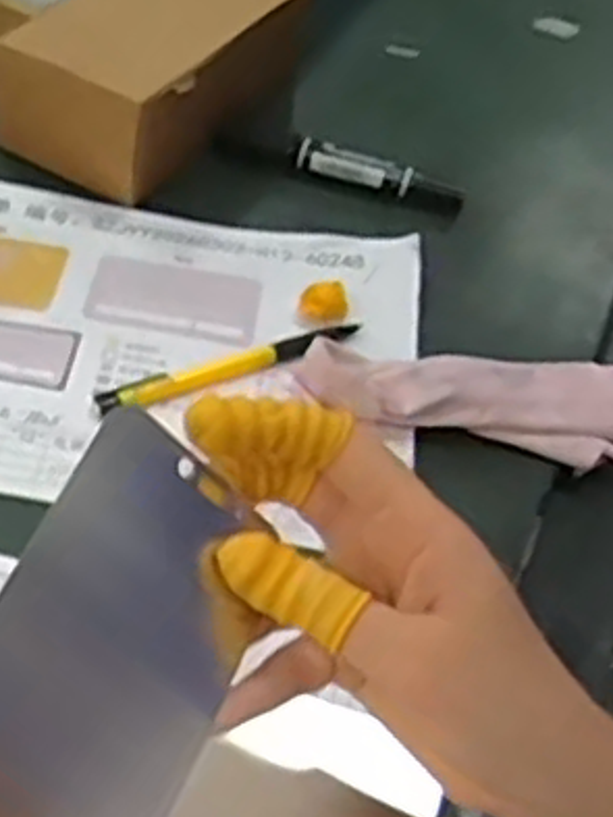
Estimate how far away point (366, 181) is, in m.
0.664
